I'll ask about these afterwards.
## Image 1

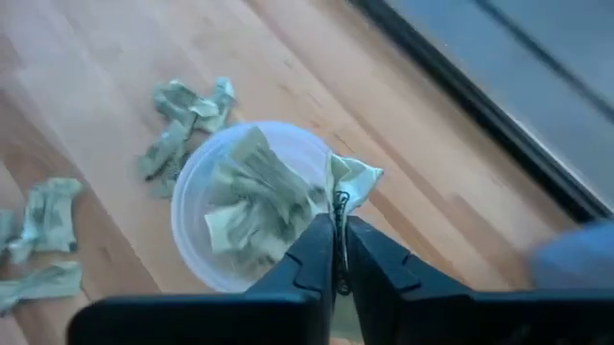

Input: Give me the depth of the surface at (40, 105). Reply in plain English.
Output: 27.6 cm or so.
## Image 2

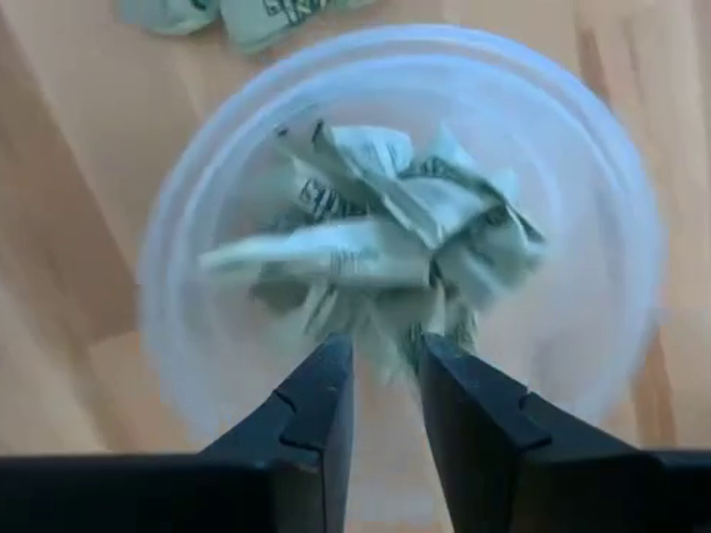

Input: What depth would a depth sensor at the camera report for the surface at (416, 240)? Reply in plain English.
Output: Somewhere near 13.2 cm.
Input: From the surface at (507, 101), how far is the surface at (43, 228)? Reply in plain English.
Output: approx 17.4 cm
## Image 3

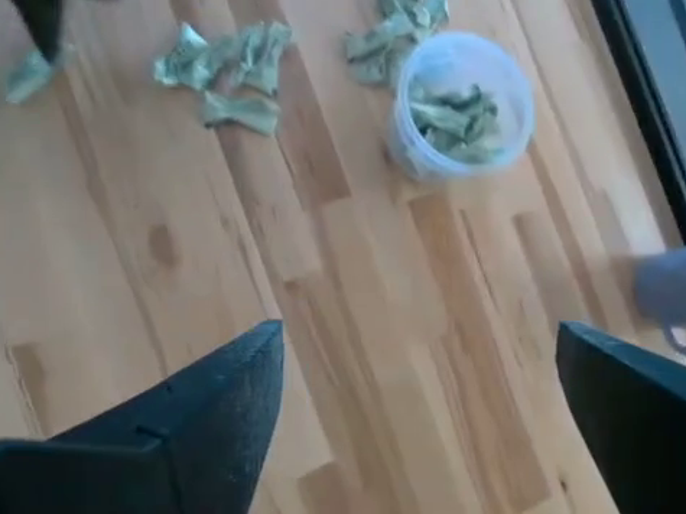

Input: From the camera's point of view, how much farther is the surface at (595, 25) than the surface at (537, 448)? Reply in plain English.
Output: About 6.6 cm further away.
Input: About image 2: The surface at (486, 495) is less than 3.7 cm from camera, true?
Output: No.
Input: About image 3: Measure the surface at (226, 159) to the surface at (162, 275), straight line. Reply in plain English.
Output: About 10.2 cm, straight-line.
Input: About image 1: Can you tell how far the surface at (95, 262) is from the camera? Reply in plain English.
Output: 24.1 cm or so.
